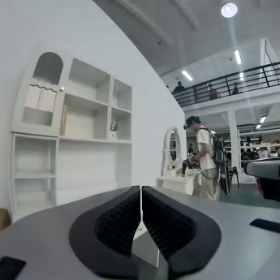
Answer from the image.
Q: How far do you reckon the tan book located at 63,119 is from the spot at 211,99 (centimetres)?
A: 488.3 cm
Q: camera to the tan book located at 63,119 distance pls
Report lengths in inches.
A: 30.7 in
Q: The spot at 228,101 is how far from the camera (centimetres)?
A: 354.4 cm
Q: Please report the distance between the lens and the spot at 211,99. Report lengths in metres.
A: 4.116 m
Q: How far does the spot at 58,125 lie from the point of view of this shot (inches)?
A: 28.7 in
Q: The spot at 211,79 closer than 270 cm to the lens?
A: no
